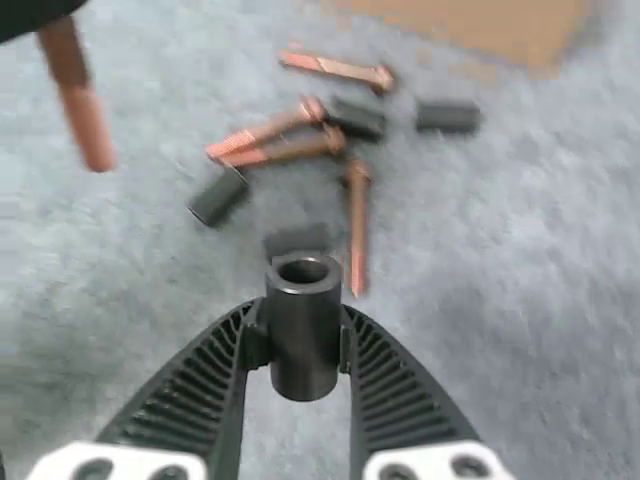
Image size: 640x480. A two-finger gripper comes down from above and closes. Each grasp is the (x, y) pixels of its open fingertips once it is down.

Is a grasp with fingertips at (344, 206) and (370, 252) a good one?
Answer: No

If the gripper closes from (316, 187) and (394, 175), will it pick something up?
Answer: Yes

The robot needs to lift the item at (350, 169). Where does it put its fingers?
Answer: [[329, 226], [385, 231]]

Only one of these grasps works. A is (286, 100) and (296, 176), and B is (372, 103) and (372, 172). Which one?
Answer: A

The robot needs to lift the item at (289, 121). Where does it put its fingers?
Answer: [[293, 86], [313, 191]]

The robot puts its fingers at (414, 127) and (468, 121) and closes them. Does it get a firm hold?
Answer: No

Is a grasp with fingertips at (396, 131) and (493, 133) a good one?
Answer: Yes

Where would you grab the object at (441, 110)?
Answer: [[444, 98], [444, 152]]

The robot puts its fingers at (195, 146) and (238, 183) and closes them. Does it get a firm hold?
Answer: No

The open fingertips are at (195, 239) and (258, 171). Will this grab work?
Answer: Yes

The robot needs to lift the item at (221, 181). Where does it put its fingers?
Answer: [[199, 180], [245, 220]]

